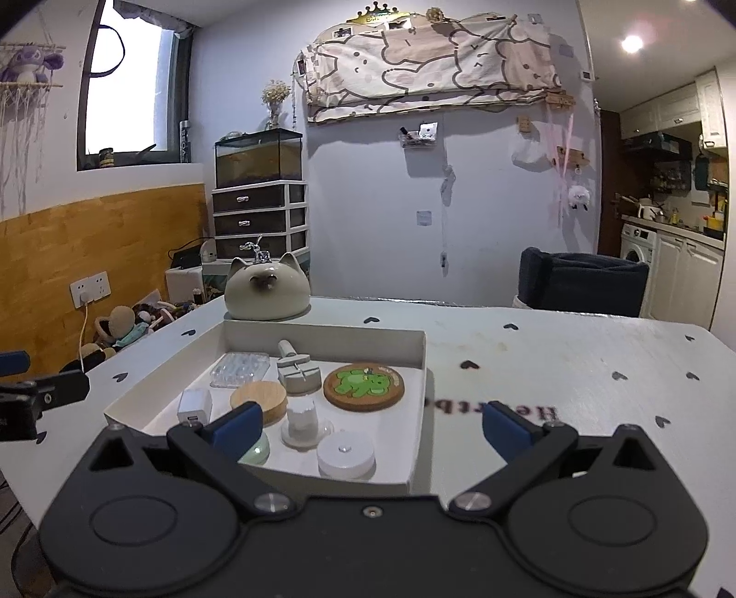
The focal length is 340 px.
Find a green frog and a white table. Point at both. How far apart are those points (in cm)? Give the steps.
Green frog: at (364, 384), depth ≈ 41.0 cm
White table: at (575, 364), depth ≈ 45.1 cm
Offset in the image plane ≈ 31.5 cm
Depth offset = 45.1 − 41.0 = 4.1 cm
Distance = √(offset in the image plane² + depth offset²) = √(31.5² + 4.1²) = 31.8 cm
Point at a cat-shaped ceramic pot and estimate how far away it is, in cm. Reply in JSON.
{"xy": [266, 290], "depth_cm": 62.0}
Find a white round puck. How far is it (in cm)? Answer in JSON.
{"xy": [346, 454], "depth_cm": 28.9}
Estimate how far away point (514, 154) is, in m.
1.060
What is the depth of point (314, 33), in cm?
104.4
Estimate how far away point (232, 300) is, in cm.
63.3
